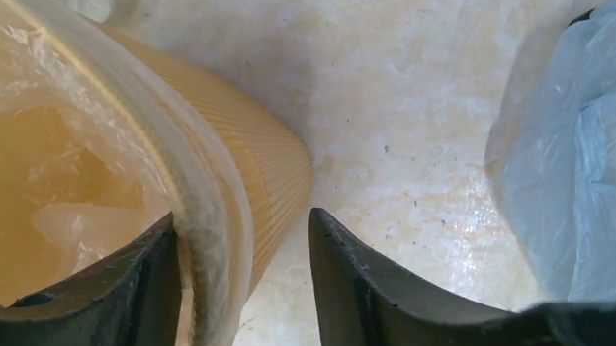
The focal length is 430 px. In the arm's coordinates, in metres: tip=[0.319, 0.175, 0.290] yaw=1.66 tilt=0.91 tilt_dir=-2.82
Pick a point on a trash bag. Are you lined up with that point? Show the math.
Trash bag: pixel (592, 165)
Going straight down, the gripper lands at: (332, 179)
Gap right in the picture: about 0.199 m
Gap up in the picture: about 0.016 m
Picture right, in the arm's axes = (cos(yaw), sin(yaw)) = (cos(1.66), sin(1.66)) = (-0.089, 0.996)
Picture up, in the arm's axes = (-sin(yaw), cos(yaw)) = (-0.996, -0.089)
Move = gap right * picture right + gap up * picture up = 0.199 * (-0.089, 0.996) + 0.016 * (-0.996, -0.089) = (-0.034, 0.197) m
Target = tip + move = (0.319, 0.175) + (-0.034, 0.197) = (0.285, 0.372) m
Length of the move = sqrt((-0.034)^2 + 0.197^2) = 0.200 m
Lined up (within 0.02 m)? 0.200 >= 0.02, so no
